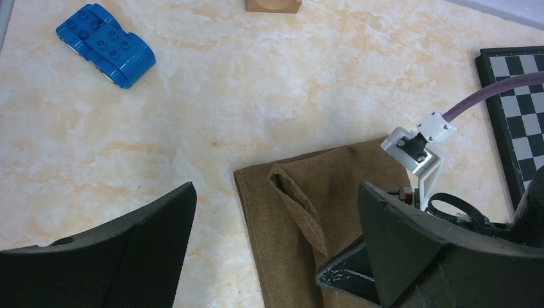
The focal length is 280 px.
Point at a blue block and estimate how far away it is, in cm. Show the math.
Location: (121, 56)
Edges: (92, 61), (121, 27)
Size in pixels = sqrt((121 - 92)^2 + (61 - 27)^2) = 45 px
Physical size: about 5.0 cm
Distance from the camera = focal length * physical size / size in pixels = 280 * 5.0 / 45 = 31.1 cm
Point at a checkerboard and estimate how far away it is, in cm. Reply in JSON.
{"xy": [514, 107], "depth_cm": 46.4}
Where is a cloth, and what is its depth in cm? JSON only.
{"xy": [297, 190], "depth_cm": 32.1}
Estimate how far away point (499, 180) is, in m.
0.458
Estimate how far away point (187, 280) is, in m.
0.314
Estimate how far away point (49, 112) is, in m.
0.304
